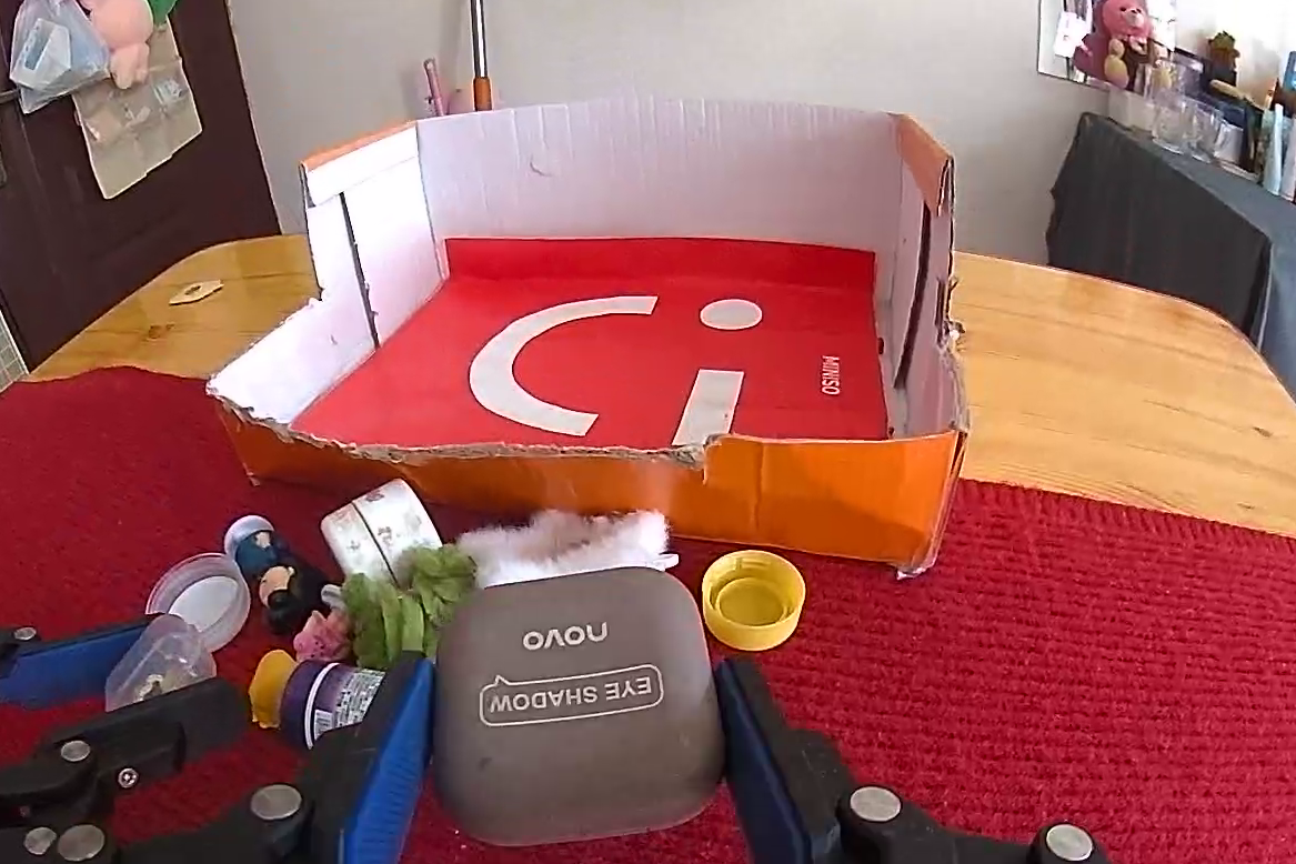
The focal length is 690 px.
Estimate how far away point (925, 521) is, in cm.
18.2
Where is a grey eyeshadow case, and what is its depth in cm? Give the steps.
Pixel: (578, 701)
Opposite edges: (435, 728), (713, 688)
Apparent size = √((713 - 435)² + (728 - 688)²) = 281 px
Actual size ≈ 4.6 cm
Depth = focal length × actual size / apparent size = 690 × 4.6 / 281 = 11.3 cm
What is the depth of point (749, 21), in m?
0.979
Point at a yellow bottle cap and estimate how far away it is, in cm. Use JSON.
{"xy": [751, 595], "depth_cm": 20.1}
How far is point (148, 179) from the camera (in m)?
1.191
